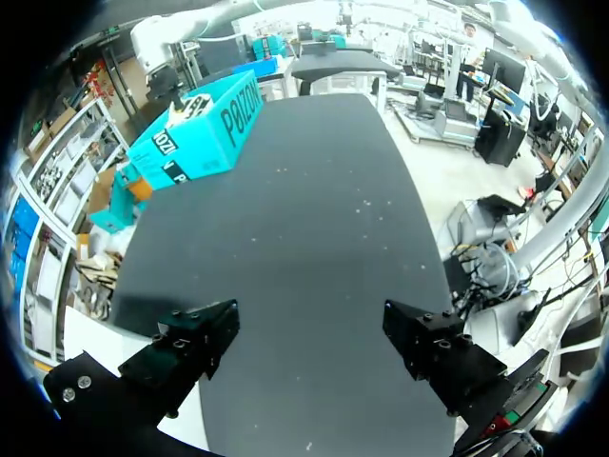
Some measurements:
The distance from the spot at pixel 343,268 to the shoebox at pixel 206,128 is 36.5 cm.
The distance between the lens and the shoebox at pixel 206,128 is 31.5 cm.
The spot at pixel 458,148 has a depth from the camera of 151.6 cm.
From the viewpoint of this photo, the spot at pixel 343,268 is 27.7 cm away.
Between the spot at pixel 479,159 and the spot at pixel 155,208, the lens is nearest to the spot at pixel 155,208.
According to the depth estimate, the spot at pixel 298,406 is 18.5 cm from the camera.
